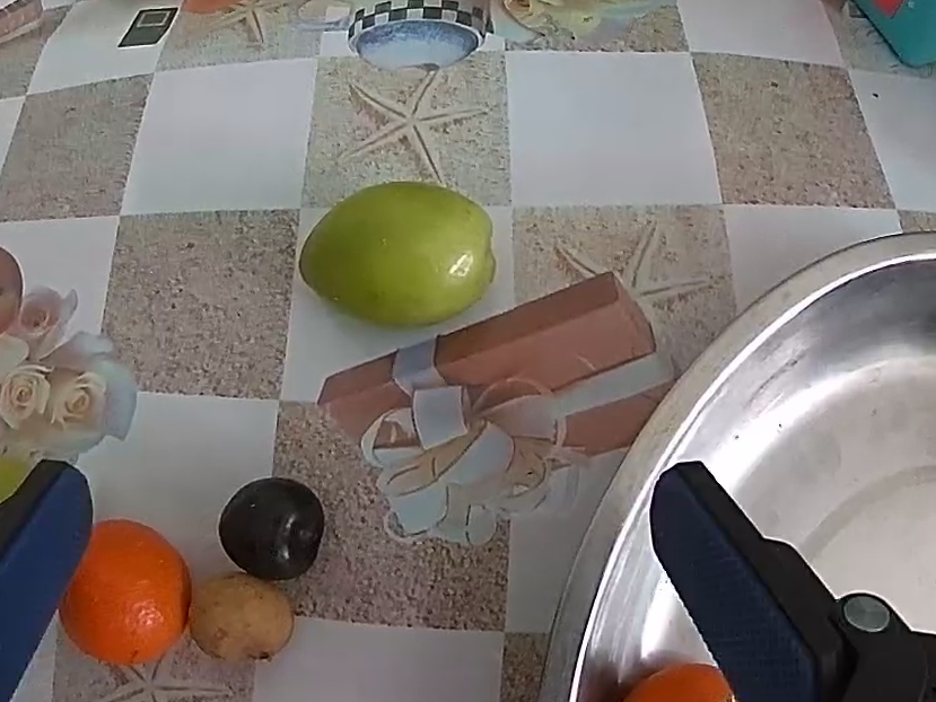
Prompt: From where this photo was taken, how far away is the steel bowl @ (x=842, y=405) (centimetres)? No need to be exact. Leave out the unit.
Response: 16

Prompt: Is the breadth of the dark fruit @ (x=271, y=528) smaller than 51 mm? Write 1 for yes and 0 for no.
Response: 1

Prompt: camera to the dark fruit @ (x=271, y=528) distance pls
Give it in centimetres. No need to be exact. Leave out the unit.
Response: 16

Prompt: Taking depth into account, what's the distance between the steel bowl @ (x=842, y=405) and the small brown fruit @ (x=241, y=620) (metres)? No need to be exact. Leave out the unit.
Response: 0.17

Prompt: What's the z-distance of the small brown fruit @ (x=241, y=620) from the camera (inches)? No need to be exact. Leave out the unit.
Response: 6

